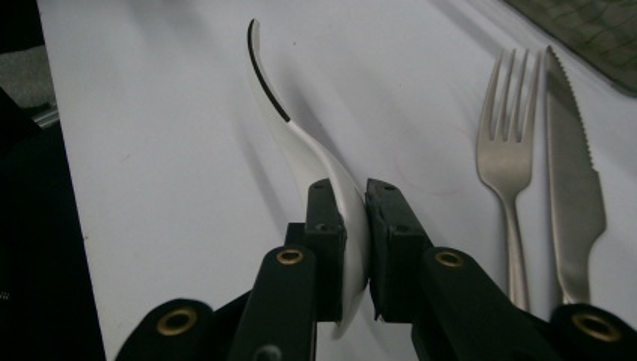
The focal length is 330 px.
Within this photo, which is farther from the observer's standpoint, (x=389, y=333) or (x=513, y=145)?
(x=513, y=145)

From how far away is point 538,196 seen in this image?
5.50 inches

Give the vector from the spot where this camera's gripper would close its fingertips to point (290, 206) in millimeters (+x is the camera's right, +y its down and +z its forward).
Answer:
(-22, 6, 41)

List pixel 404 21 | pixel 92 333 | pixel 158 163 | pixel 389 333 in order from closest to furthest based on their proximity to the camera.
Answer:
pixel 389 333
pixel 92 333
pixel 158 163
pixel 404 21

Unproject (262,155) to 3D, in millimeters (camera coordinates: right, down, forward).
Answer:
(-29, -13, 168)

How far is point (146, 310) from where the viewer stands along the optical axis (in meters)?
0.14

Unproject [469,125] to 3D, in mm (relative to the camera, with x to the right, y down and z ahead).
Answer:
(74, -27, 159)

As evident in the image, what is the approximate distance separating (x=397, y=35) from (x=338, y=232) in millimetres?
159

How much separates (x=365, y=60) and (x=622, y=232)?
0.464 ft

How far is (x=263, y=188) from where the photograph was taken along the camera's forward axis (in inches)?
6.28

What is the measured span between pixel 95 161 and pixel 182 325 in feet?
0.55

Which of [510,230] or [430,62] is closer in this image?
[510,230]

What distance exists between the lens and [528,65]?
0.556 feet

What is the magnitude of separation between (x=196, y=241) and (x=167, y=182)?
0.04 metres

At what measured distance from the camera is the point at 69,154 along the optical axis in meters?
0.19

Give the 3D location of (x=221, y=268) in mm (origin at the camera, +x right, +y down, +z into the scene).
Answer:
(-43, 39, 145)

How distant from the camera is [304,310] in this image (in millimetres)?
53

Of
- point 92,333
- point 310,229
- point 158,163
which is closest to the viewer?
point 310,229

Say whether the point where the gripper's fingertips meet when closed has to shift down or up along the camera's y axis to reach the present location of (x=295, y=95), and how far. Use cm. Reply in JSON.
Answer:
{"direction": "up", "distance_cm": 5.4}

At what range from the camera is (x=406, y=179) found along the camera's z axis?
0.496 feet

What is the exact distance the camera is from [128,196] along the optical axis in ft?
0.55

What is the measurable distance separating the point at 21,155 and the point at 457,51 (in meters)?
0.33

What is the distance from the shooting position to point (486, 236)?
5.32 inches

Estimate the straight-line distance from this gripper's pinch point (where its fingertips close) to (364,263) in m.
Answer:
0.03

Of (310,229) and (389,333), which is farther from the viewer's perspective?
(389,333)

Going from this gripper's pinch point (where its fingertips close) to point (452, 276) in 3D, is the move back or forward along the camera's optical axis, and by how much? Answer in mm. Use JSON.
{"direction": "back", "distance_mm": 50}

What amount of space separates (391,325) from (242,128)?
4.75 inches
